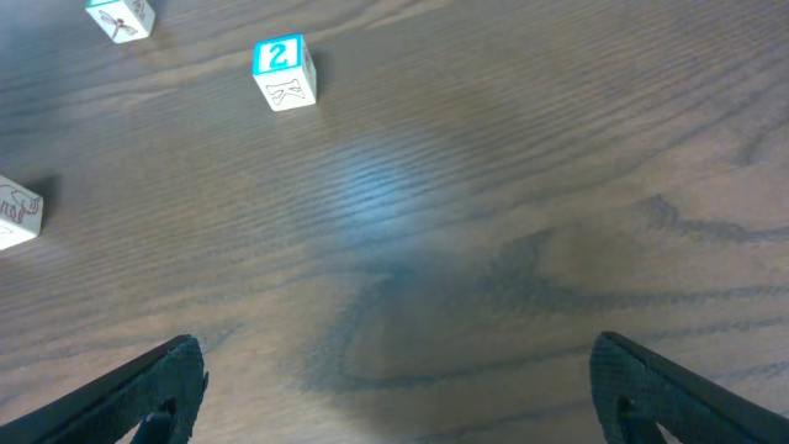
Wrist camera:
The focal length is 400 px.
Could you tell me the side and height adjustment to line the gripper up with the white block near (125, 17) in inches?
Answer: Needs 7.9 inches left and 3.4 inches up to point at the white block near (125, 17).
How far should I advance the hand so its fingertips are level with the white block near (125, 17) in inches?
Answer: Something like 10.1 inches.
